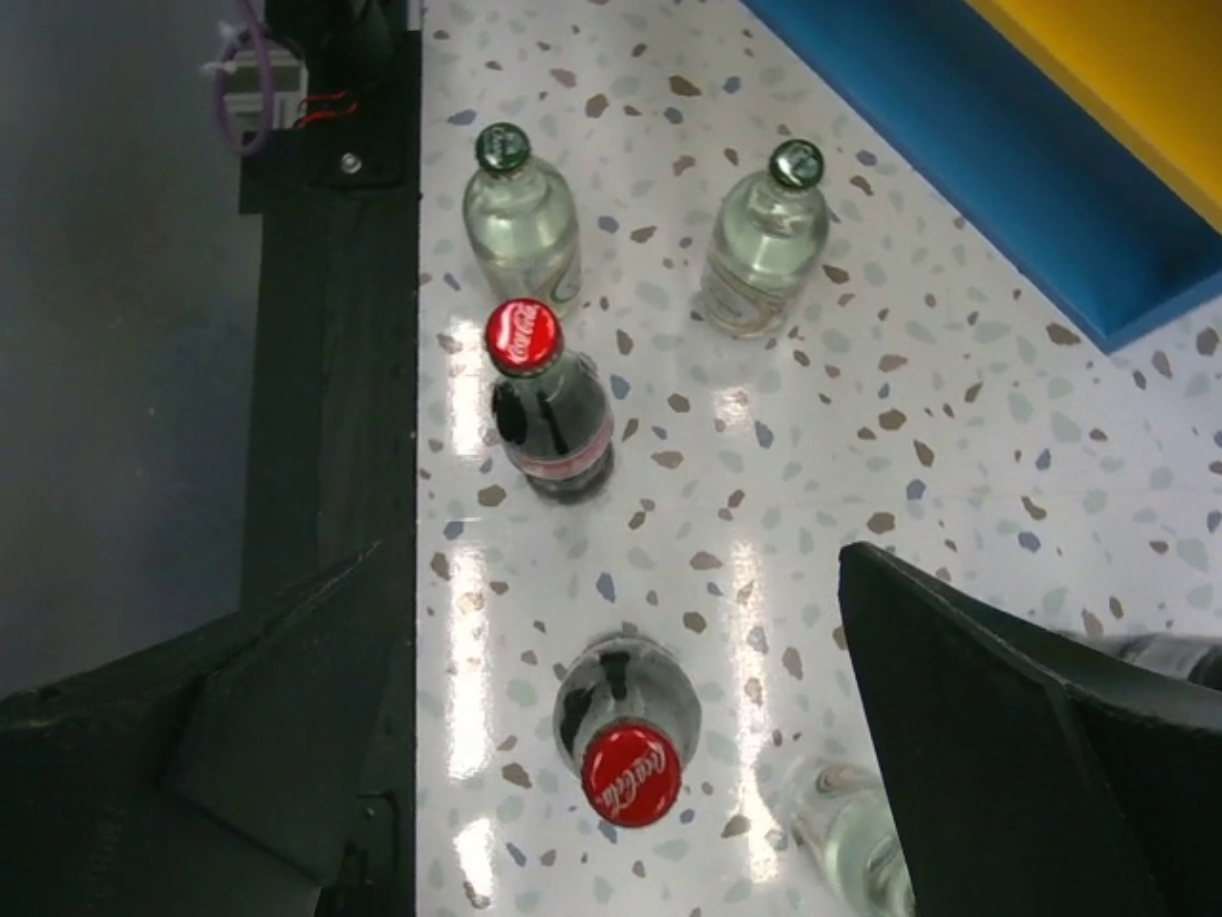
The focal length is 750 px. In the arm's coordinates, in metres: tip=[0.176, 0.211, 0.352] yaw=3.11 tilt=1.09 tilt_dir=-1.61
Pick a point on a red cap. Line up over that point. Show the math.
Red cap: at (631, 768)
Spot straight below the gripper: (616, 610)
Offset right in the image ≈ 0.004 m
Offset up in the image ≈ -0.050 m
Image right, in the arm's axes = (cos(yaw), sin(yaw)) = (cos(3.11), sin(3.11)) = (-1.000, 0.032)
Image up, in the arm's axes = (-sin(yaw), cos(yaw)) = (-0.032, -1.000)
Move = offset right · image right + offset up · image up = 0.004 · (-1.000, 0.032) + (-0.050) · (-0.032, -1.000) = (-0.002, 0.050) m
Goal = tip + move = (0.176, 0.211) + (-0.002, 0.050) = (0.174, 0.261) m
Distance to move = √((-0.002)² + 0.050²) = 0.050 m
Lined up already (within 0.02 m)? 0.050 ≥ 0.02, so no
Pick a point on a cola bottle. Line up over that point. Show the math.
Cola bottle: at (554, 419)
Spot straight below the gripper: (616, 610)
Offset right in the image ≈ -0.027 m
Offset up in the image ≈ 0.076 m
Image right, in the arm's axes = (cos(yaw), sin(yaw)) = (cos(3.11), sin(3.11)) = (-1.000, 0.032)
Image up, in the arm's axes = (-sin(yaw), cos(yaw)) = (-0.032, -1.000)
Move = offset right · image right + offset up · image up = -0.027 · (-1.000, 0.032) + 0.076 · (-0.032, -1.000) = (0.025, -0.077) m
Goal = tip + move = (0.176, 0.211) + (0.025, -0.077) = (0.201, 0.134) m
Distance to move = √(0.025² + (-0.077)²) = 0.081 m
Lined up already (within 0.02 m)? 0.081 ≥ 0.02, so no
